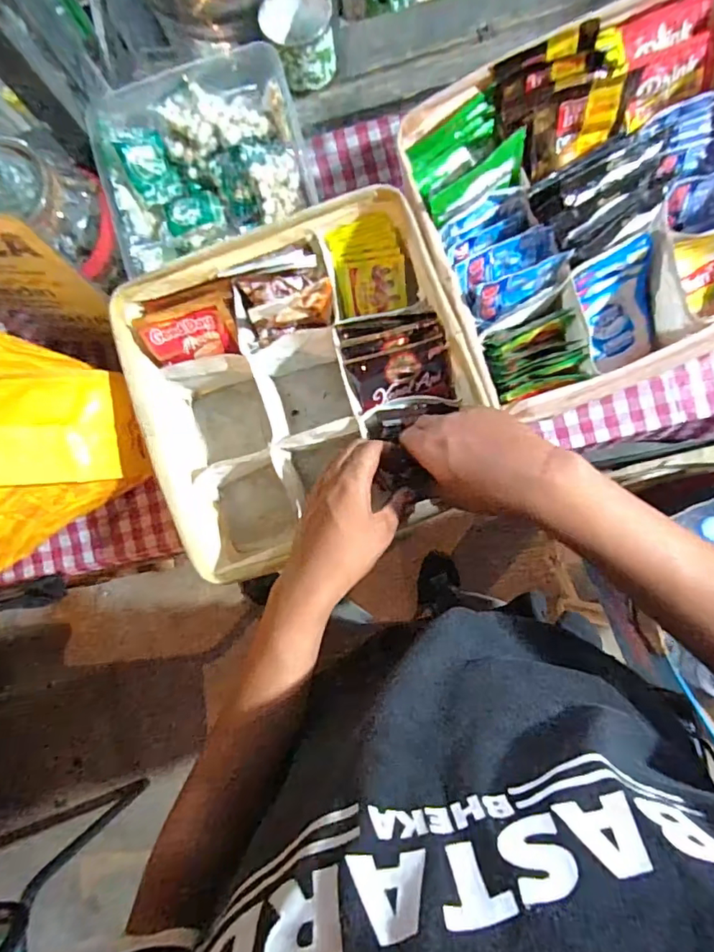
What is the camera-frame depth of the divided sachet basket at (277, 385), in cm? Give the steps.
Edges: (146, 450), (458, 322)
Physical span across the view ≈ 32.1 cm
Span in the image = √((458 - 146)² + (450 - 322)²) = 337 px
Focal length ≈ 520 px
Distance from the camera = focal length × physical span / span in the image = 520 × 32.1 / 337 = 49.5 cm
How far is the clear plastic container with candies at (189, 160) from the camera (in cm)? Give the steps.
Edges: (102, 185), (299, 127)
Physical span across the view ≈ 20.9 cm
Span in the image = √((299 - 102)² + (185 - 127)²) = 205 px
Distance from the camera = focal length × physical span / span in the image = 520 × 20.9 / 205 = 53.0 cm
